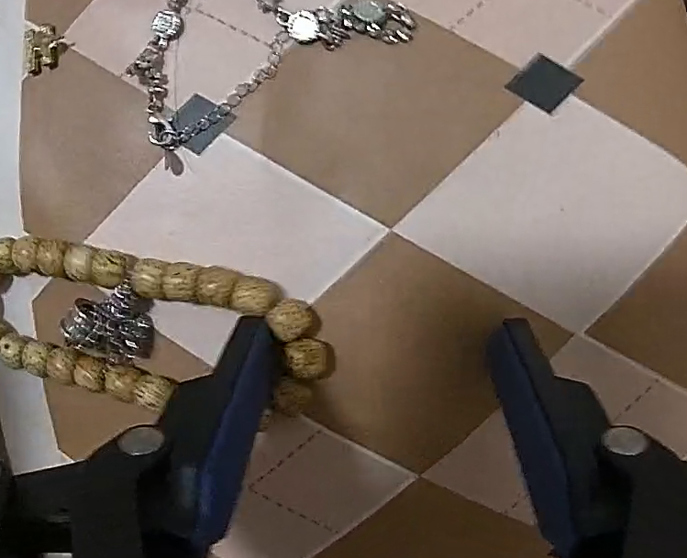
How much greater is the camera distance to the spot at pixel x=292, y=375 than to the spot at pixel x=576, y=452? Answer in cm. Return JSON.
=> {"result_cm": 5.2}
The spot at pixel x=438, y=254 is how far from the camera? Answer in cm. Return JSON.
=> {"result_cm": 12.8}
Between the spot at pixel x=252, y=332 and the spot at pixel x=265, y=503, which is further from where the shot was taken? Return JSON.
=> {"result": "spot at pixel x=265, y=503"}
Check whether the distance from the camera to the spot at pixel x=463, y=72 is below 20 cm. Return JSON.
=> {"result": true}
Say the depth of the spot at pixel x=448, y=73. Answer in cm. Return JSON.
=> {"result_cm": 12.4}
